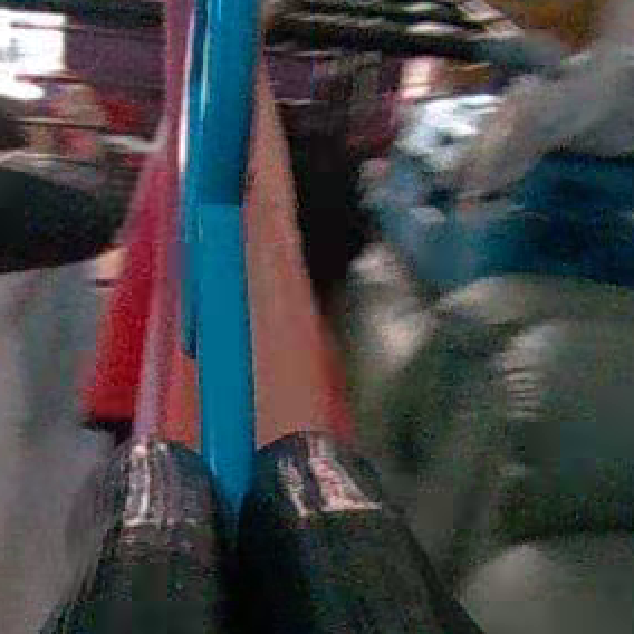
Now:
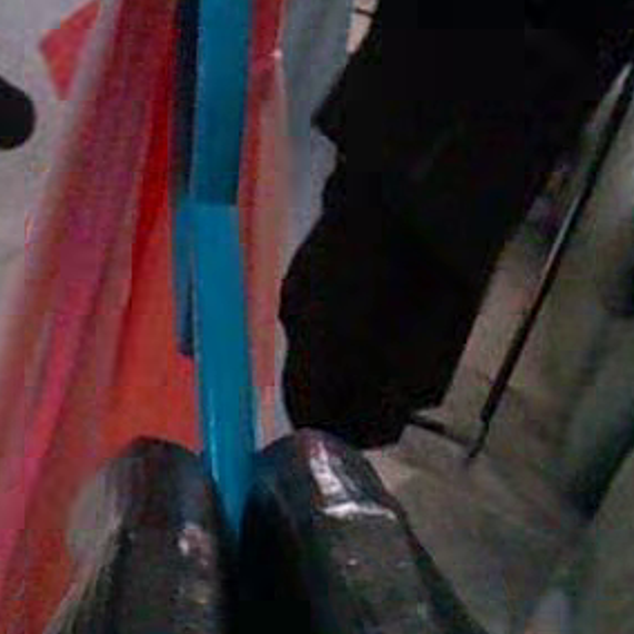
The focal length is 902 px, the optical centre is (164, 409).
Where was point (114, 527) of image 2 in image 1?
on the gripper
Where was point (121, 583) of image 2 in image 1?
on the gripper
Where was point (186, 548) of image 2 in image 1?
on the gripper
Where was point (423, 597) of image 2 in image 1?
on the gripper
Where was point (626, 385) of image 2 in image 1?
[430, 539]
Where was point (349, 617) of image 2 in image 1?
on the gripper
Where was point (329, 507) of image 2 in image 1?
on the gripper
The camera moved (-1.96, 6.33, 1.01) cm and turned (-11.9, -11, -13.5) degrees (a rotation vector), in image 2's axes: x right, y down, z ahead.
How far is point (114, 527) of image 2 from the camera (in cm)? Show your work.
In image 1: it moves with the camera, so can't triangulate
Estimated depth ≈ 7.3 cm
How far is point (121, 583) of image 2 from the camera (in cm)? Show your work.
In image 1: it moves with the camera, so can't triangulate
Estimated depth ≈ 6.7 cm
